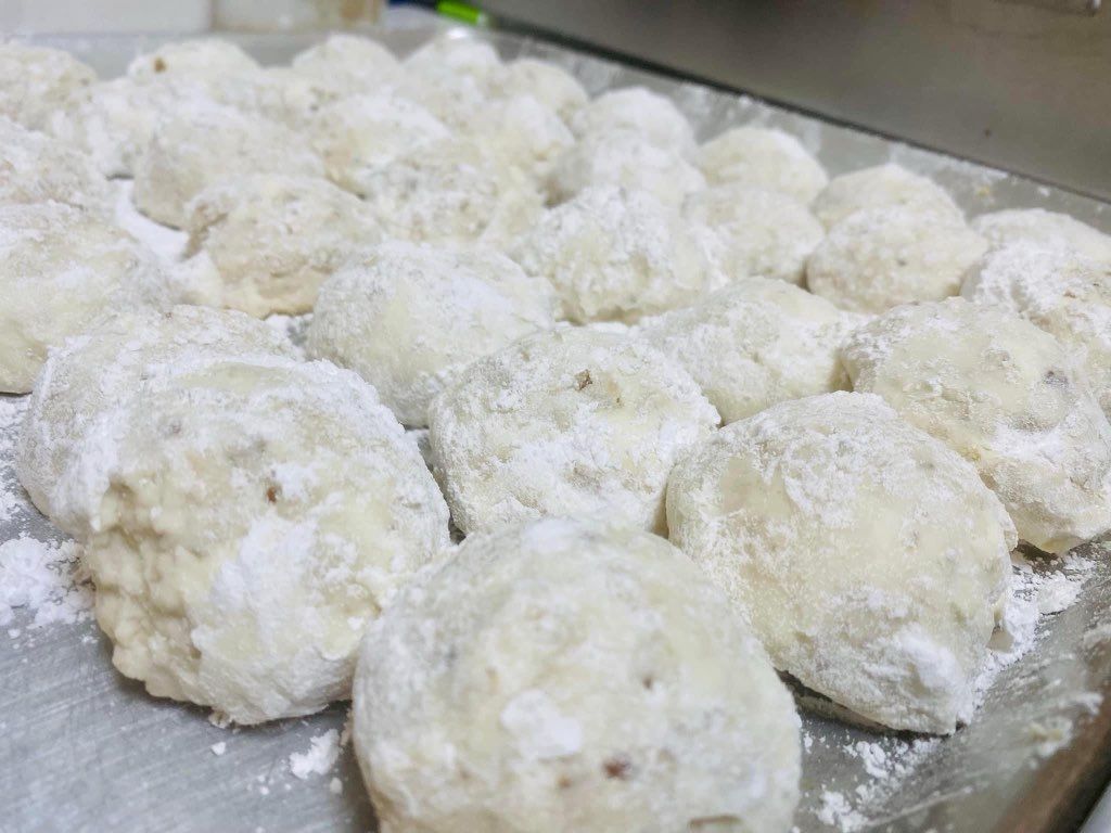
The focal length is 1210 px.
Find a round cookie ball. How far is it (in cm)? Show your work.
Position in the image: (252, 533)
Edge pixels: (169, 695), (339, 369)
Span in the image = √((339 - 169)² + (695 - 369)²) = 368 px
Actual span ≈ 4.3 cm
Distance = focal length × actual span / span in the image = 1210 × 4.3 / 368 = 14.1 cm
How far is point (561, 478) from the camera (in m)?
0.163
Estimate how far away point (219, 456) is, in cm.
14.0
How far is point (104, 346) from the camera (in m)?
0.170
